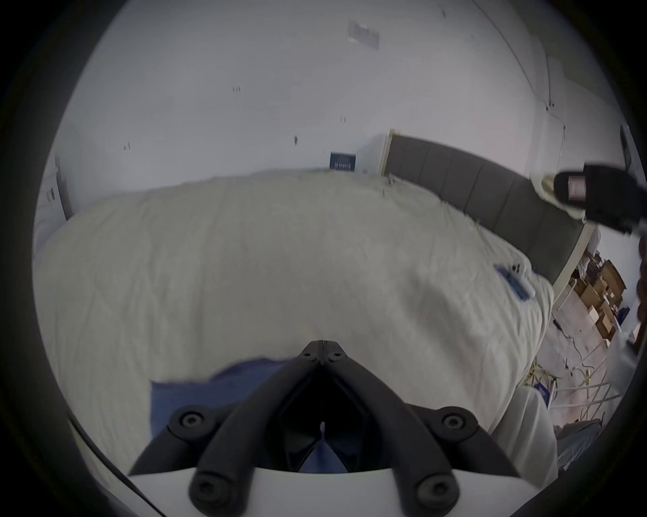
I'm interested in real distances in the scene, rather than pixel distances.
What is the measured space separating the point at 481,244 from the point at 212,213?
85.2cm

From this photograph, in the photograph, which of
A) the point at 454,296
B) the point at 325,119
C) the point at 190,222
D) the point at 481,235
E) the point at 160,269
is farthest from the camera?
the point at 325,119

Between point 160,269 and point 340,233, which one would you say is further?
point 340,233

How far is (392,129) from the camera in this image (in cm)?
100.2

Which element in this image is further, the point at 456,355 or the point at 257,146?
the point at 257,146

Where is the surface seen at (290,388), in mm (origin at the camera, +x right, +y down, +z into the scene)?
(-13, 52, 64)

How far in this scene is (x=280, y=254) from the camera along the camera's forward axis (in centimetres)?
35.8

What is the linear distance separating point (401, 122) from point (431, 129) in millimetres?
331

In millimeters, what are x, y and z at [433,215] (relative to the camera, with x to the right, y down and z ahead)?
(416, -166, 637)

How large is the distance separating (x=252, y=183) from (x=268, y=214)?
341mm

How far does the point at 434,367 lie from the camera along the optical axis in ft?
0.70

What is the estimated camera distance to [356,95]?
33.59 inches

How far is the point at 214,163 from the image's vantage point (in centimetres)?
82.6

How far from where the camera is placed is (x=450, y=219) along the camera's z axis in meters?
0.62

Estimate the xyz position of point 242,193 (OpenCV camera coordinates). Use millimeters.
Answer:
(-287, -232, 608)

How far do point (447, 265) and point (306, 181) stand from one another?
25.25 inches

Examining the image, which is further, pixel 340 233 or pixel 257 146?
pixel 257 146

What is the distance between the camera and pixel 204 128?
69.5 cm

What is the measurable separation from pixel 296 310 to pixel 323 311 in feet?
0.13

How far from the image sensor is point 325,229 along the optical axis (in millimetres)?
457

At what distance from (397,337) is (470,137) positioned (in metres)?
2.18

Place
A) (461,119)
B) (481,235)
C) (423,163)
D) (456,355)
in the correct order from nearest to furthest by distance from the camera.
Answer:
(456,355), (481,235), (423,163), (461,119)

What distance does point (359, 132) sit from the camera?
1.02 meters
